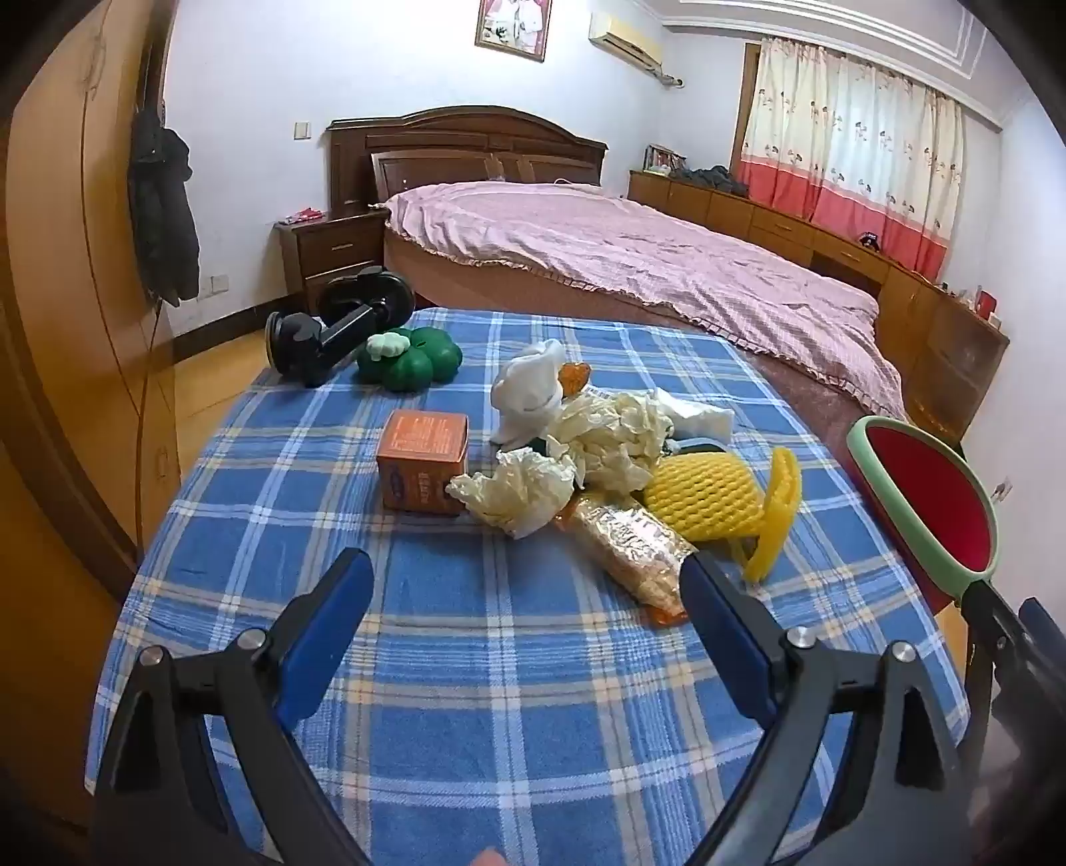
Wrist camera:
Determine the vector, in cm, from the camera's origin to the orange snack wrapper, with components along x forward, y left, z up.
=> 21.0, -6.0, -5.7
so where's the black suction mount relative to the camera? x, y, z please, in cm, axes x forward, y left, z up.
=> 33.9, 18.0, 10.5
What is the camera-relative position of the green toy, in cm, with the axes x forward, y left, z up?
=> 33.1, 9.9, 6.7
